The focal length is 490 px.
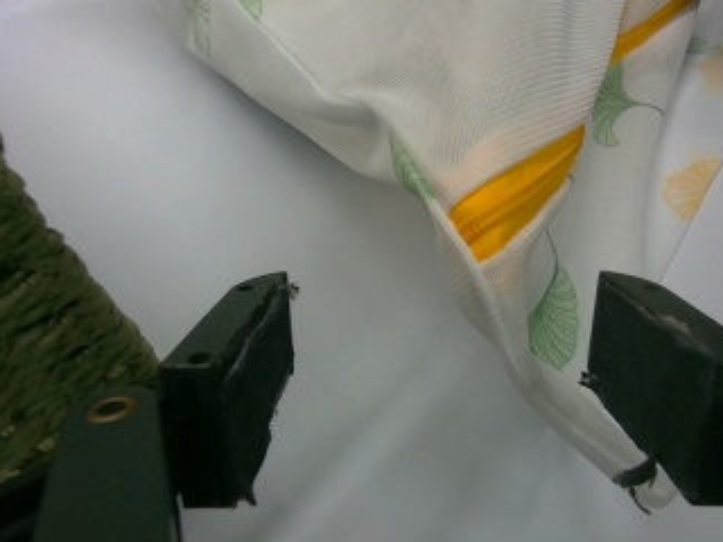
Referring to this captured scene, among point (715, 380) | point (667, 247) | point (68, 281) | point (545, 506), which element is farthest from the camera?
point (667, 247)

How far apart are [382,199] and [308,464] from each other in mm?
120

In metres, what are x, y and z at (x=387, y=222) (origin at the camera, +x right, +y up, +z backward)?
(0.012, 0.022, -0.220)

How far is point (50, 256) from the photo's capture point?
8.9 cm

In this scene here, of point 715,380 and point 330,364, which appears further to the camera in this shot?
point 330,364

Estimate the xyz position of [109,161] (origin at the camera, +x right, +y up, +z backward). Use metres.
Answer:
(-0.121, 0.053, -0.248)

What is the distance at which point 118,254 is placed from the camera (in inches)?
8.48

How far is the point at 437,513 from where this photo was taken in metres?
0.15

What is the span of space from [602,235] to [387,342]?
0.10 meters

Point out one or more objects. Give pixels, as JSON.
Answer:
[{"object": "pillow", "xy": [514, 111]}]

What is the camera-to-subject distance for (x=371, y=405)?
173mm

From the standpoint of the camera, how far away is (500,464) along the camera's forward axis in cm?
15.8

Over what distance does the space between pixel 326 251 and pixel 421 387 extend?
0.07 m

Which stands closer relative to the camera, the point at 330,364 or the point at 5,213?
the point at 5,213

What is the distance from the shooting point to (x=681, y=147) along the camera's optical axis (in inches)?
9.55

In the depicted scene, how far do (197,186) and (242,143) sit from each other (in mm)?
34

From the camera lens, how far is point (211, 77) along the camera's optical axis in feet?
0.94

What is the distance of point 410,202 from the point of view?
0.747 feet
